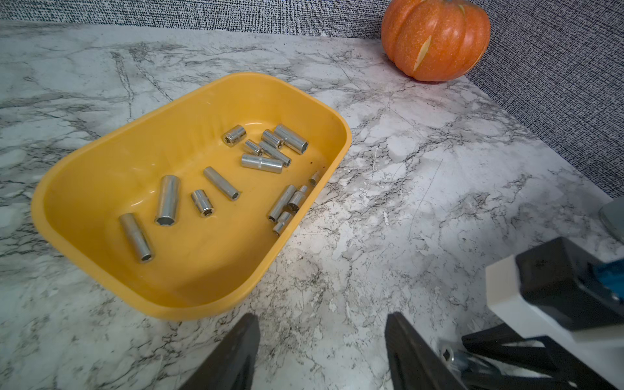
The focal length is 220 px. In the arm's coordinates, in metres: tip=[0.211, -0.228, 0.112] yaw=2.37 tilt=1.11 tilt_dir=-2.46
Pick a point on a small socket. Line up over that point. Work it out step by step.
Small socket: pixel (237, 133)
Spot straight below the gripper: (289, 342)
Error right in the image ≈ -0.081 m
Error up in the image ≈ 0.200 m
Image right, in the arm's axes = (cos(yaw), sin(yaw)) = (cos(2.37), sin(2.37)) = (-0.717, 0.697)
Image up, in the arm's axes = (-sin(yaw), cos(yaw)) = (-0.697, -0.717)
Move = error right × image right + error up × image up = -0.081 × (-0.717, 0.697) + 0.200 × (-0.697, -0.717) = (-0.081, -0.200) m
New position = tip + move = (0.211, -0.228) + (-0.081, -0.200) = (0.130, -0.428) m
Distance to move = √((-0.081)² + (-0.200)²) = 0.216 m
Already lined up (within 0.02 m)? 0.216 ≥ 0.02, so no
